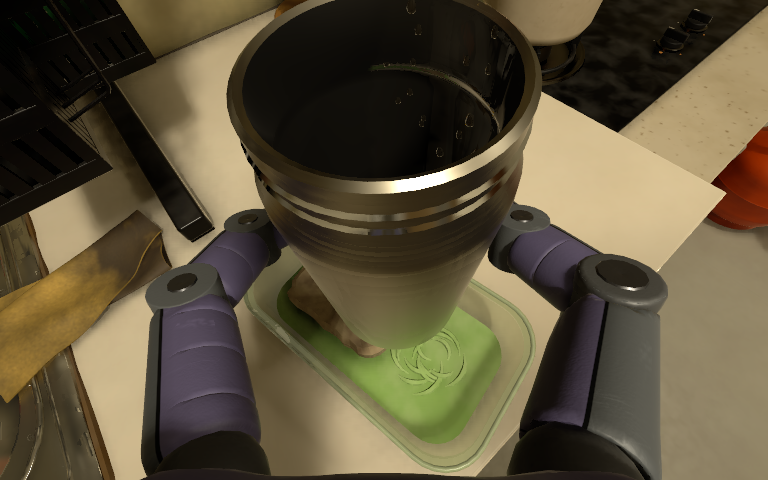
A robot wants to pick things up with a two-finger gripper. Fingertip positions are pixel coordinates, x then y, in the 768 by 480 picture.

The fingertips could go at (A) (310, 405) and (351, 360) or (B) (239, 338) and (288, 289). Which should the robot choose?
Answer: A

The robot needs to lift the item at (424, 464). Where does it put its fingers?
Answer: [[328, 407], [353, 374]]

